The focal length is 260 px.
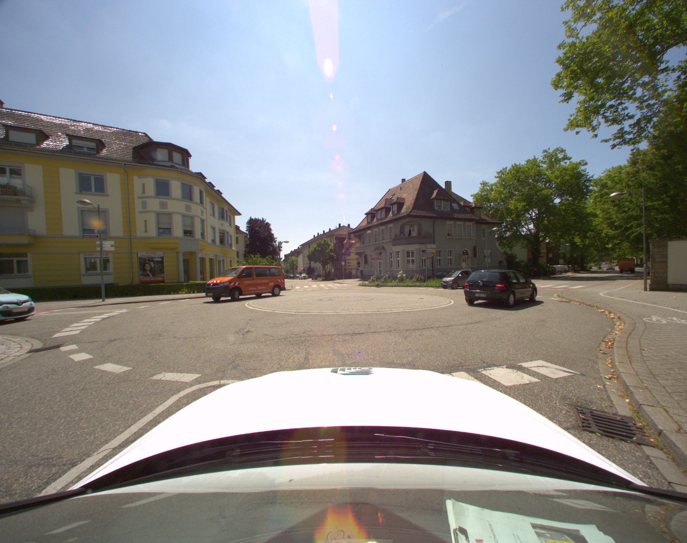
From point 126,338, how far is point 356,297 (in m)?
10.0

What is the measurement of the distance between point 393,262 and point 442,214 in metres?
8.79

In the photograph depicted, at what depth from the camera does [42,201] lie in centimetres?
1990

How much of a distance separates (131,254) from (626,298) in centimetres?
3303

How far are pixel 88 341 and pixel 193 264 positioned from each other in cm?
2112

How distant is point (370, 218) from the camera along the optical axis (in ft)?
139

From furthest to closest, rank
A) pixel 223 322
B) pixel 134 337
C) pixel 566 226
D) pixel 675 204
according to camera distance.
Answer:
pixel 566 226 > pixel 675 204 > pixel 223 322 > pixel 134 337

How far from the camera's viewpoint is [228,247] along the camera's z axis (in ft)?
117

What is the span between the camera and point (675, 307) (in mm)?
8545

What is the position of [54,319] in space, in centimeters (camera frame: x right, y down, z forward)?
(-1113, 183, 975)

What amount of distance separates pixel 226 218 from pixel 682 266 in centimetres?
4194

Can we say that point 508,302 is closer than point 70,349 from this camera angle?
No

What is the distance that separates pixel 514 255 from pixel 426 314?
41739 millimetres

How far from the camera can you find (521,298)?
34.2ft

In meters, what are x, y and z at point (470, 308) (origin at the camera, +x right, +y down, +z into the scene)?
(4.49, 1.40, 9.42)

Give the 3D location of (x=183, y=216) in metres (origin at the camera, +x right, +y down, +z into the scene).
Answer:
(-15.66, -4.99, 24.40)

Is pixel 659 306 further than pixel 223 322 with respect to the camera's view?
Yes

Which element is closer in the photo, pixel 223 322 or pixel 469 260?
pixel 223 322

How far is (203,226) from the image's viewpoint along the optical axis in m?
27.0

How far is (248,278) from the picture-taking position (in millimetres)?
14754

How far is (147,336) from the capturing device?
651 cm

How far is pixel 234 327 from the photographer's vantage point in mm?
6951

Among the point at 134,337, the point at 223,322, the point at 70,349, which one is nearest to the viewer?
the point at 70,349
